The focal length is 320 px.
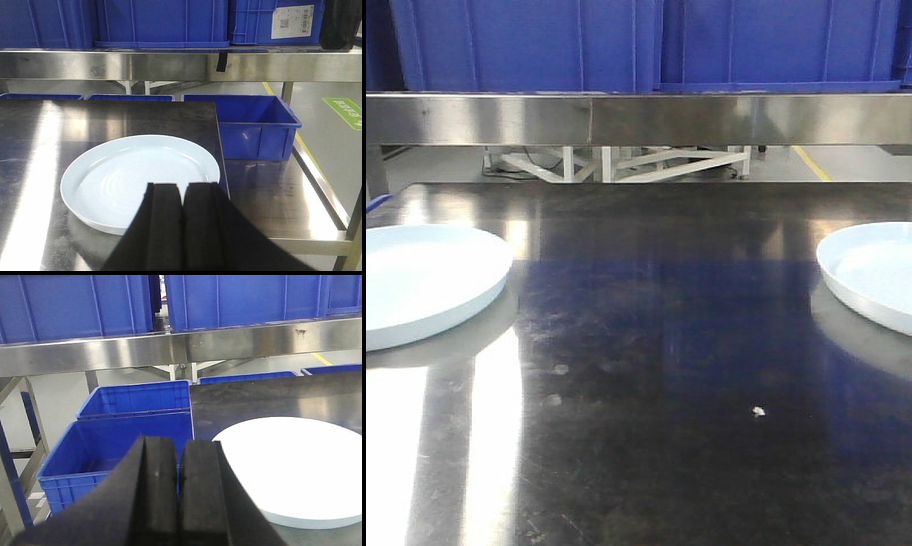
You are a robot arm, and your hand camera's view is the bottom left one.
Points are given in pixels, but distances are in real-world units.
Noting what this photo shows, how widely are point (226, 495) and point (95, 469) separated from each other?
3.457 ft

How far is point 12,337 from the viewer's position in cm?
62.8

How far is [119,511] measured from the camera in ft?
0.23

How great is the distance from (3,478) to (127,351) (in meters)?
0.41

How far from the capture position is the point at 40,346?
1.935 feet

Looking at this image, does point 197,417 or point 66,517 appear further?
point 197,417

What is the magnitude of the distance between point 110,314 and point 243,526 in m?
0.61

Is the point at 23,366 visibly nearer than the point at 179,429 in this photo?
Yes

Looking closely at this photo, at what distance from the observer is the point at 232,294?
647 millimetres

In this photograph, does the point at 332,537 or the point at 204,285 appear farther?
the point at 204,285

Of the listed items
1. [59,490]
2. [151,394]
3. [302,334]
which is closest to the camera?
[302,334]

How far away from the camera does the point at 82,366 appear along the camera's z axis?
1.986 feet

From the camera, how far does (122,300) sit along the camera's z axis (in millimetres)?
611

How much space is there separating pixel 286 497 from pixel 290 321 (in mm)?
417

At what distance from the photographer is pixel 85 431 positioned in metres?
1.09

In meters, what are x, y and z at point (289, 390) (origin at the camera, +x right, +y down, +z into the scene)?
(0.187, -0.035, 0.560)

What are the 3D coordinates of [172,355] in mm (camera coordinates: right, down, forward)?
(-15, -106, 603)

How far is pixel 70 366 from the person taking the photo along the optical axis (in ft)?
1.99

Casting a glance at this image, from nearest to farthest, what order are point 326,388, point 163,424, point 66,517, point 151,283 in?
point 66,517, point 326,388, point 151,283, point 163,424

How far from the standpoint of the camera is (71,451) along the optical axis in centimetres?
100.2

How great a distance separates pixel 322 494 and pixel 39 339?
573mm

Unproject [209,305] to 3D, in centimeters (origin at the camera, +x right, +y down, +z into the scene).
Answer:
(5.9, -22.1, 65.6)

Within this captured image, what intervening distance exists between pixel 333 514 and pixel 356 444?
0.12m
